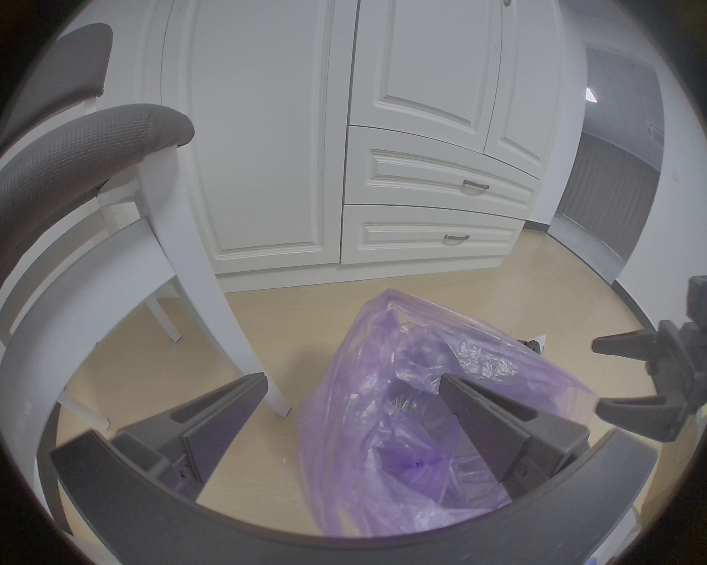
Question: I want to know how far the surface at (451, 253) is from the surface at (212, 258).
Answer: 77.4 cm.

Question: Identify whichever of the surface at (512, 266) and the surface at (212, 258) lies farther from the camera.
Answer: The surface at (512, 266).

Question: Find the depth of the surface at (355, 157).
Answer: 38.0 cm.

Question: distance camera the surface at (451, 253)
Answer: 65.0 cm.

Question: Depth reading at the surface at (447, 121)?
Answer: 35.1 cm.

